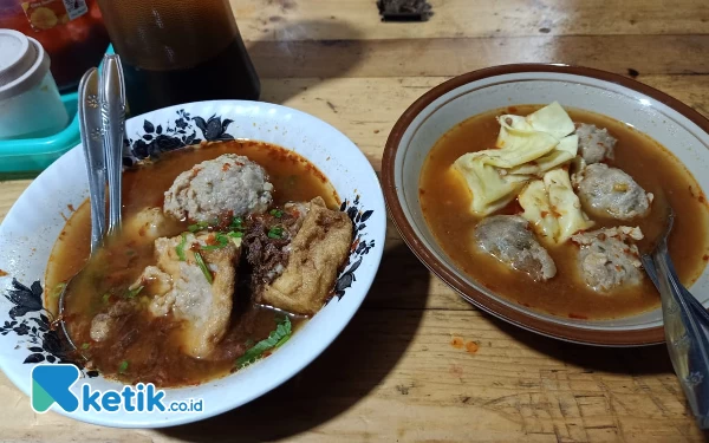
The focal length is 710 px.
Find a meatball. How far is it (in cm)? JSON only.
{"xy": [219, 189], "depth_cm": 36.0}
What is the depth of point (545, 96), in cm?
42.2
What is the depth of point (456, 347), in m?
0.338
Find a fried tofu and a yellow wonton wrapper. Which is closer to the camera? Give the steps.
Fried tofu: pixel (194, 291), depth ≈ 32.9 cm
Yellow wonton wrapper: pixel (518, 156), depth ≈ 38.9 cm
Comparison: 32.9 < 38.9
Closer to the camera: fried tofu
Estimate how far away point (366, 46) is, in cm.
51.1
